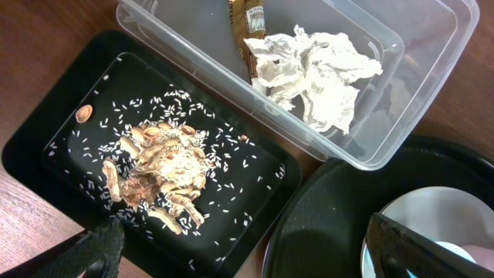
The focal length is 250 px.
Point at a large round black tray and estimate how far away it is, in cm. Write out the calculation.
Location: (324, 224)
Edge pixels: (265, 259), (475, 151)
Span in pixels = √((475 − 265)² + (259 − 151)²) = 236 px
Physical span ≈ 29.2 cm
Depth = focal length × physical span / span in pixels = 250 × 29.2 / 236 = 30.9 cm
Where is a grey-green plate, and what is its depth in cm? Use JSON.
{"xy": [432, 216], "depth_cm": 31.3}
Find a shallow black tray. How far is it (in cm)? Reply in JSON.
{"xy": [46, 132], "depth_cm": 28.2}
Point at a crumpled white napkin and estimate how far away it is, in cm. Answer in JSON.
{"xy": [316, 69], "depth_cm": 28.5}
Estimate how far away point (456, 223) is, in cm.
31.4
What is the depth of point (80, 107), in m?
0.295
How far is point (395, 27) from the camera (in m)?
0.306
